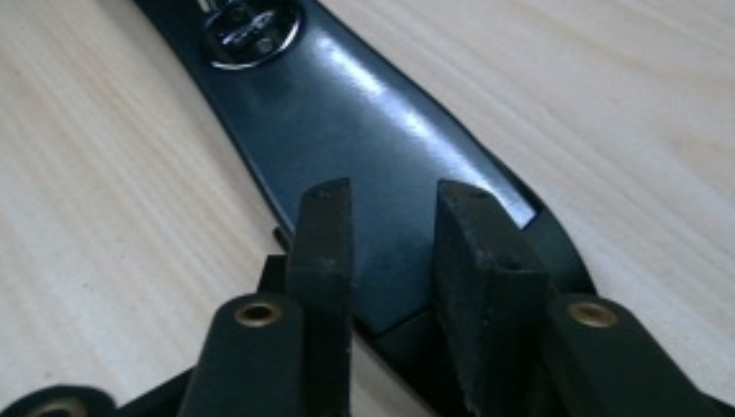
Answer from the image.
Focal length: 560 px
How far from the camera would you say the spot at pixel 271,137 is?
0.131 meters

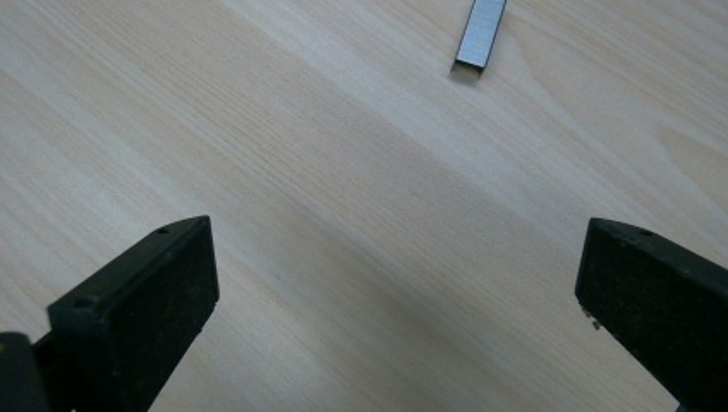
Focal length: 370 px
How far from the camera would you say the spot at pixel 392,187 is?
0.150 meters

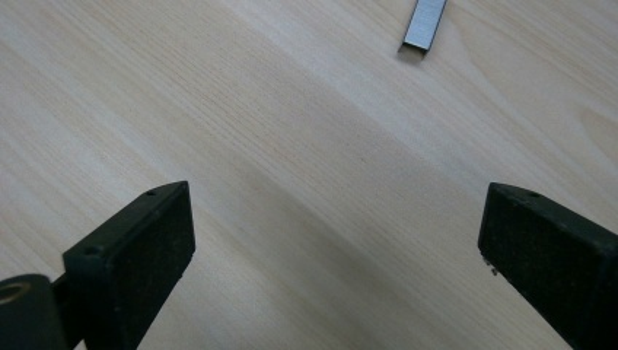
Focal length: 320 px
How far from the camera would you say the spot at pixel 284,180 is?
0.144 meters

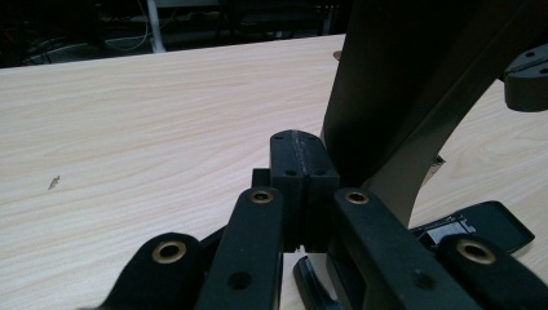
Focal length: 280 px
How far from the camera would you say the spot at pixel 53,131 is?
0.297 meters

